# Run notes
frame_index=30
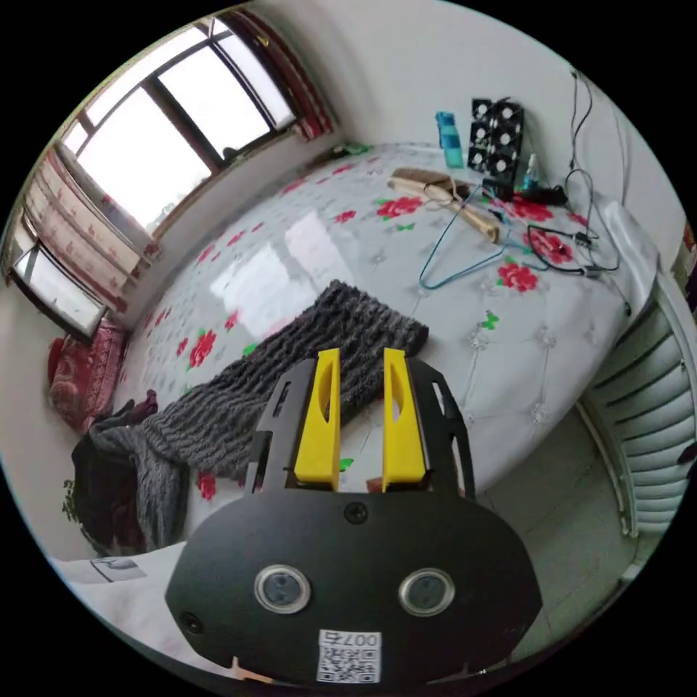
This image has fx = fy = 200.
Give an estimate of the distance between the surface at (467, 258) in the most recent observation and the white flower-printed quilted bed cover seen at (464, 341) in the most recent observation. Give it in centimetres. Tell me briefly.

Just about 22.2 centimetres.

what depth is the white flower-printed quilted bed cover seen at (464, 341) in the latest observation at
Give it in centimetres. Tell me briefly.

About 32.0 centimetres.

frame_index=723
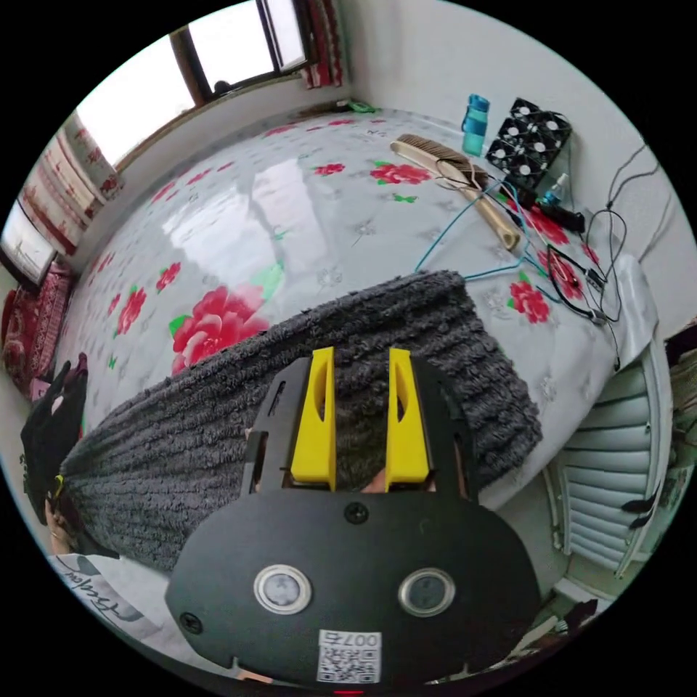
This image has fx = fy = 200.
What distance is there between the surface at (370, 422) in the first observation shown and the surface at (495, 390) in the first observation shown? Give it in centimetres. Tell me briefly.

About 20.8 centimetres, straight-line.

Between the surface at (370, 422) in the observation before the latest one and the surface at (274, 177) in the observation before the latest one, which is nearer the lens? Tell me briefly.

The surface at (370, 422) in the observation before the latest one.

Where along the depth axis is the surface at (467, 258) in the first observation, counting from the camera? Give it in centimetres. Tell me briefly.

The camera is 39.4 centimetres from the surface at (467, 258) in the first observation.

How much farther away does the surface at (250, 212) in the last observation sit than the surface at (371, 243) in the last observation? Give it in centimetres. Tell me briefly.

Depth difference is 7.3 centimetres.

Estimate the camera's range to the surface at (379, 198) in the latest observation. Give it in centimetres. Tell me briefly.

Estimated at 37.6 centimetres.

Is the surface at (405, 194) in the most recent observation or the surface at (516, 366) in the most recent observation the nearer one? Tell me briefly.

Pretty sure it's the surface at (516, 366) in the most recent observation.

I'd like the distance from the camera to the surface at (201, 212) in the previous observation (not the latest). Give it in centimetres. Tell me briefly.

Roughly 121.3 centimetres.

